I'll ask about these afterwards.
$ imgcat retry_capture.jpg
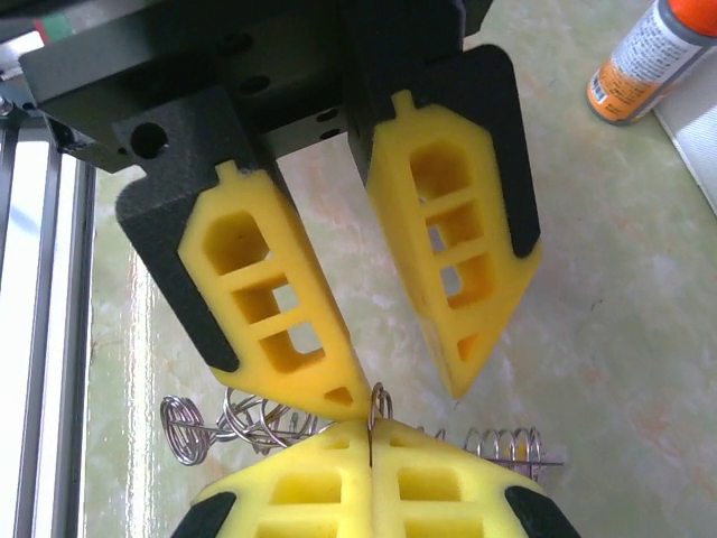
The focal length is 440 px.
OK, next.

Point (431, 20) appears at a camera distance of 7.3 cm.
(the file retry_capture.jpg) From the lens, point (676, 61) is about 29.2 cm away.
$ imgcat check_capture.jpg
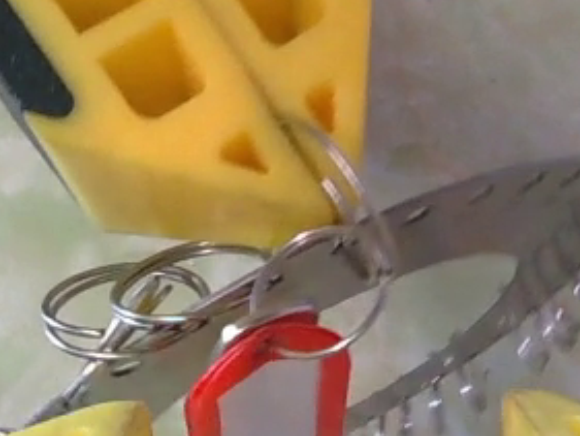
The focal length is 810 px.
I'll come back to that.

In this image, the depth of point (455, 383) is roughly 28.4 cm.
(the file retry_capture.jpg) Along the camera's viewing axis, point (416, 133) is 7.8 cm out.
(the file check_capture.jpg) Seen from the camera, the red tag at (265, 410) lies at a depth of 11.2 cm.
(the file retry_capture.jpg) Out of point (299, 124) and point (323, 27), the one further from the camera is point (299, 124).
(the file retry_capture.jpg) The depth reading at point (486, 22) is 37.9 cm.
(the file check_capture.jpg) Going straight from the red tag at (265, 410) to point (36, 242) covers 21.5 cm.
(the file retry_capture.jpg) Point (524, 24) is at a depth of 38.3 cm.
